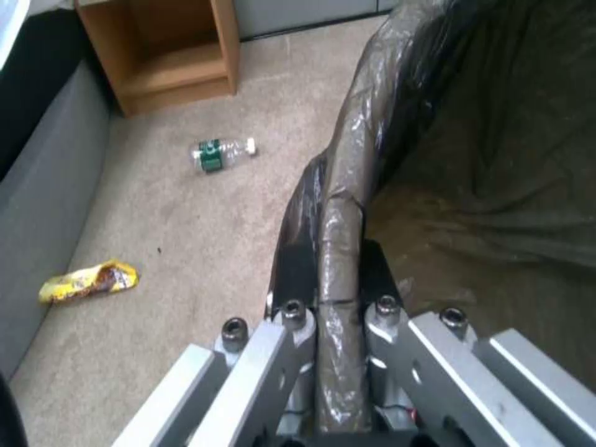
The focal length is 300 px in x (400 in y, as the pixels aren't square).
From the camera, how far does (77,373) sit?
584 mm

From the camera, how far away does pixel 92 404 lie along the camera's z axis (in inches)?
21.61

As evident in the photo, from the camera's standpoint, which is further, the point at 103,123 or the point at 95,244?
the point at 103,123

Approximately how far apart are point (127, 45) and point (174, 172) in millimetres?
482

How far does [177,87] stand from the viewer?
1.027 m

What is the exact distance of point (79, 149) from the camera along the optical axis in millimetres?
806

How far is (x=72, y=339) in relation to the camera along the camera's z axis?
62.3 cm

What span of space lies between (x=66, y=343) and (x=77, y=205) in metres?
0.280

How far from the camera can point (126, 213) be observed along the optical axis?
795 millimetres

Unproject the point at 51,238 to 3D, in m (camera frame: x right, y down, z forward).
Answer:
(-0.553, 0.017, 0.684)

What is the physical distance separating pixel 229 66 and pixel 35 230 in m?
0.618

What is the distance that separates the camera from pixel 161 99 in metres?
1.041

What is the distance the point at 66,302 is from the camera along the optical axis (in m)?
0.672

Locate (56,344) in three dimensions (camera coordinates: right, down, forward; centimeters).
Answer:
(-49.0, 17.7, 62.0)

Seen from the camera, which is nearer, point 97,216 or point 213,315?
point 213,315

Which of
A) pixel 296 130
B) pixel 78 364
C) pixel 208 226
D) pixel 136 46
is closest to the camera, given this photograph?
pixel 78 364

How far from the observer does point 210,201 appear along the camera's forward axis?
78.4 cm

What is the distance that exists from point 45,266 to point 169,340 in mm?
325

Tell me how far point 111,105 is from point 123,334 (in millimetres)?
714

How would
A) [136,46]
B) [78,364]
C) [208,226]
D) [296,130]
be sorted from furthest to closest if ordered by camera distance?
1. [136,46]
2. [296,130]
3. [208,226]
4. [78,364]

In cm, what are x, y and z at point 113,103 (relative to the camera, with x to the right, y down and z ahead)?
(-65.2, -33.2, 107.8)

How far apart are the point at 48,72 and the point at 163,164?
11.90 inches

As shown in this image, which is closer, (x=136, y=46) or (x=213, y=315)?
(x=213, y=315)
